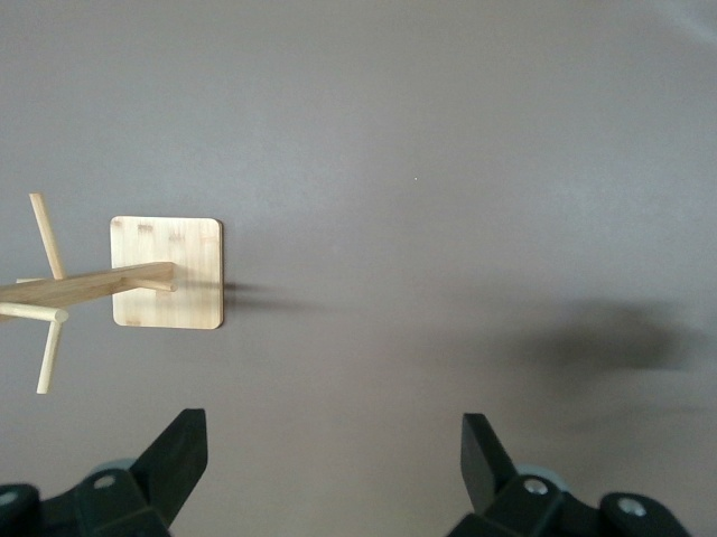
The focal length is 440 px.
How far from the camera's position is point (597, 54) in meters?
0.576

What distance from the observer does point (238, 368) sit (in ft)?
2.102

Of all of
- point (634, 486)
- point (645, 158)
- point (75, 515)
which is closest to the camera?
point (75, 515)

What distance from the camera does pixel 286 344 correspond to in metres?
0.634

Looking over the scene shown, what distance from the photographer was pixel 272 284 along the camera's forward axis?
2.051 feet

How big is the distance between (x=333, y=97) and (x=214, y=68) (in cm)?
17.0

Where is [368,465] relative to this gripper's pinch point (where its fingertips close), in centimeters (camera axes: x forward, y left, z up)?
(48.5, -1.9, -22.7)

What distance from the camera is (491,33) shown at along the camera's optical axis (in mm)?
578

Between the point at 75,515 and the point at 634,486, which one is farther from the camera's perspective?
the point at 634,486

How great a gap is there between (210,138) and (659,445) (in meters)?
0.785

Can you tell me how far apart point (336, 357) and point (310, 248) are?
16.2cm

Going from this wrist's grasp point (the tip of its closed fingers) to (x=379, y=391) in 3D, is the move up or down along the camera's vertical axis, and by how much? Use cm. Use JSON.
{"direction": "down", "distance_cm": 11.0}

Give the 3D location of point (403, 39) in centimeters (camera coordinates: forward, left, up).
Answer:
(58.3, -5.7, 31.6)

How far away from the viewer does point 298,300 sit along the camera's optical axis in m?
0.626

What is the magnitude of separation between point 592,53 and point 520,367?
44.1 centimetres

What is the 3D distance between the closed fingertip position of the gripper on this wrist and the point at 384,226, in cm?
46.6

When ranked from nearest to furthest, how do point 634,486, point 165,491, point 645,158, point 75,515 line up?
point 75,515, point 165,491, point 645,158, point 634,486

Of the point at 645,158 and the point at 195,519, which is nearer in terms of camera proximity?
the point at 645,158

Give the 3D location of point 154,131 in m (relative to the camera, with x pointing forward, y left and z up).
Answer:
(0.608, 0.293, 0.200)

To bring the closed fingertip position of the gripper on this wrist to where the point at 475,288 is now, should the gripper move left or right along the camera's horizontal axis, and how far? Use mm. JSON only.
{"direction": "right", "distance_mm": 171}

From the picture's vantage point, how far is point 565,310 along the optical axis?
614mm

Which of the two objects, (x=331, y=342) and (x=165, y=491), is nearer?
(x=165, y=491)

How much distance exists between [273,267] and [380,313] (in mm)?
166

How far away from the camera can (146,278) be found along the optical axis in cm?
53.1

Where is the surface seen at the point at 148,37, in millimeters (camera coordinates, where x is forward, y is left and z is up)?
(595, 295, 327)

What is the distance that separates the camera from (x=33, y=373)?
654 mm

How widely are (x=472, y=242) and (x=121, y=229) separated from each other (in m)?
0.498
